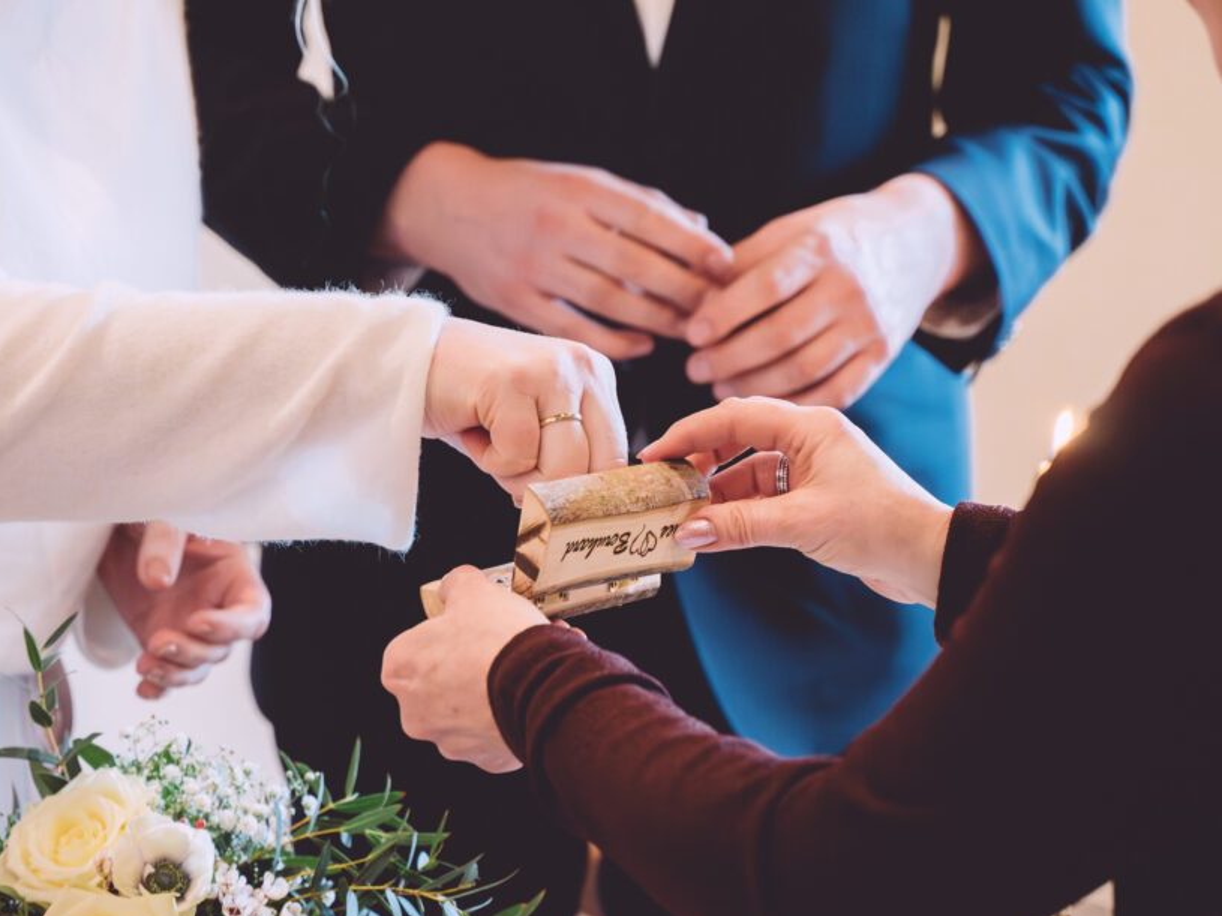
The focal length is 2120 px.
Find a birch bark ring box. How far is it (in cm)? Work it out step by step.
Pixel: (599, 538)
Edge pixels: (431, 616), (706, 487)
Span in the image = √((706 − 431)² + (616 − 487)²) = 304 px
True span ≈ 13.5 cm
Depth = focal length × true span ÷ span in the image = 2120 × 13.5 ÷ 304 = 94.1 cm
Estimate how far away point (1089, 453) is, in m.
0.782
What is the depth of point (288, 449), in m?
0.927
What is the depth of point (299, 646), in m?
1.347
